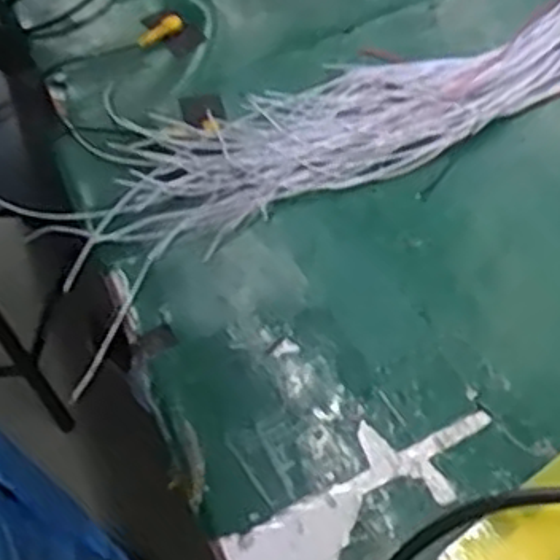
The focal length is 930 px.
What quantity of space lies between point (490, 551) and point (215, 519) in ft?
0.669

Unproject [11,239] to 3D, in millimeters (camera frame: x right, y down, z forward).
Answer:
(-417, -66, 1519)

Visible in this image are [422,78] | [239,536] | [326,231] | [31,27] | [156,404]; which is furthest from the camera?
[31,27]

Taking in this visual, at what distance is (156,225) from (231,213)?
0.047m

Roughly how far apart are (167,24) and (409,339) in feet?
1.204

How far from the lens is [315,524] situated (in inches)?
17.93

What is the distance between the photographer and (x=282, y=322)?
1.752 feet

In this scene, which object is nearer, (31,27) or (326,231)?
(326,231)

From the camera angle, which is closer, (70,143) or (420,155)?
(420,155)

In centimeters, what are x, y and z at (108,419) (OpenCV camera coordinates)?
(-23.8, 19.5, 136.8)

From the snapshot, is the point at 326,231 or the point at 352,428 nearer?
the point at 352,428

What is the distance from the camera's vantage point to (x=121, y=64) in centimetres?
72.6

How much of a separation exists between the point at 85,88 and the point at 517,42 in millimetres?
331

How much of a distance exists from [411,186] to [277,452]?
0.659 feet

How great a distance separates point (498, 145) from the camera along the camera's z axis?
59.7 cm

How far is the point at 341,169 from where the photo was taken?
1.980ft

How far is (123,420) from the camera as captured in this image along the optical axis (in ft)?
4.522

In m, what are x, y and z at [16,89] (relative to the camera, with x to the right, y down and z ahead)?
(-0.282, -0.206, 1.033)

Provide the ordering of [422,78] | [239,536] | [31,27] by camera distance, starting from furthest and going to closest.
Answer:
[31,27]
[422,78]
[239,536]

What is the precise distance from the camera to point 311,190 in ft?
1.971

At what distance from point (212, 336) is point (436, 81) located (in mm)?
244

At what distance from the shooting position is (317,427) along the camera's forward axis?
48.5 centimetres

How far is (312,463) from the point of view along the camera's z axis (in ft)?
1.555
